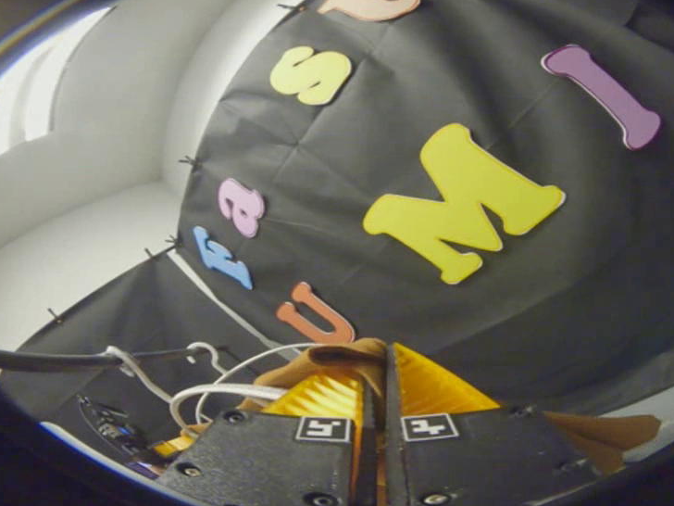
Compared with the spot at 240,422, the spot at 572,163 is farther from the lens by 31.4 cm.
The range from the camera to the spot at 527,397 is 70.0 cm.
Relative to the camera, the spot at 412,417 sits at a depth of 7.2 cm.
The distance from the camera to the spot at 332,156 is 64.3 cm.
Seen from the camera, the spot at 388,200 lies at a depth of 63.2 cm.
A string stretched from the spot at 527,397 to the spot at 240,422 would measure 100.9 cm.
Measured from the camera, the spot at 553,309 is 54.5 cm away.
